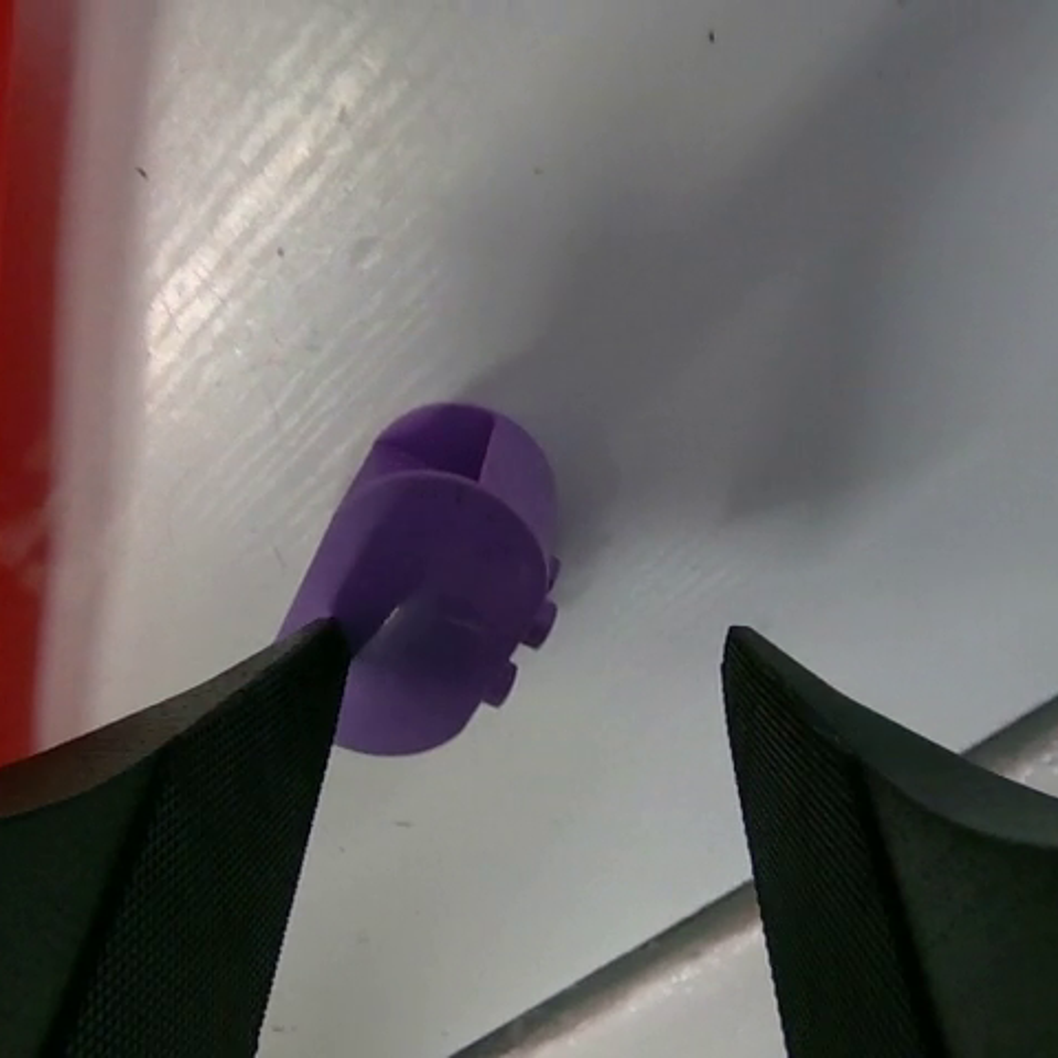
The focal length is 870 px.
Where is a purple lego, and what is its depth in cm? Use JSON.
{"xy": [439, 578], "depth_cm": 14.2}
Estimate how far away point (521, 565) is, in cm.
14.2
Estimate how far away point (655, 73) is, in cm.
13.2
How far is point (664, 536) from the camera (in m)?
0.17
